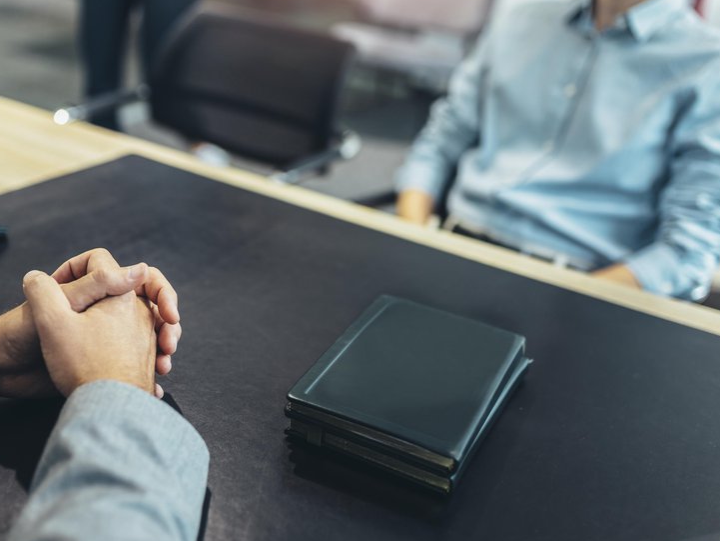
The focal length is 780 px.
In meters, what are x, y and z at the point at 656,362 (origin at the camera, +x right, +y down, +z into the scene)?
(0.35, 0.11, 0.94)

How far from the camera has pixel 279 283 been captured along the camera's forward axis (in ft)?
3.31

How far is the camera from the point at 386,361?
802mm

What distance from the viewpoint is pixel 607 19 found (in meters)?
1.62

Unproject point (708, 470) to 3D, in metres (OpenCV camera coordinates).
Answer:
(0.34, 0.19, 0.76)

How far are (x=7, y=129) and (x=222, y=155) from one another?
0.74 m

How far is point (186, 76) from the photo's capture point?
203 centimetres

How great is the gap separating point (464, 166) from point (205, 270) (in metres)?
0.86

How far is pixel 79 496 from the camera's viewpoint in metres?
0.55

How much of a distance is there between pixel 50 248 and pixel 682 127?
3.70ft

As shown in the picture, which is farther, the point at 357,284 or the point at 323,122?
the point at 323,122

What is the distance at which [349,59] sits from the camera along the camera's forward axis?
1.84m

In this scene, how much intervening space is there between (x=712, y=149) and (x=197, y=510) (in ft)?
3.87

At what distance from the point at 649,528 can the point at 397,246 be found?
580 mm

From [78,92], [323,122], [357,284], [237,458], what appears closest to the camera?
[237,458]

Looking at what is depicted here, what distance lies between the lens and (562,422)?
807 millimetres

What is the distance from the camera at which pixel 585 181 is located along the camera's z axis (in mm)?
1569

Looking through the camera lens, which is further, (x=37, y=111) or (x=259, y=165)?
(x=259, y=165)

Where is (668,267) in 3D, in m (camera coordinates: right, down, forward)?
(0.56, -0.01, 1.42)

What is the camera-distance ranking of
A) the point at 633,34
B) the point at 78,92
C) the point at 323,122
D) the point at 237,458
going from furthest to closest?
1. the point at 78,92
2. the point at 323,122
3. the point at 633,34
4. the point at 237,458

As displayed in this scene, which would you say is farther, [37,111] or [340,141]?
[340,141]

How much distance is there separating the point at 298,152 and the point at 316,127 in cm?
8

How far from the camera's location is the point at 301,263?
3.52ft
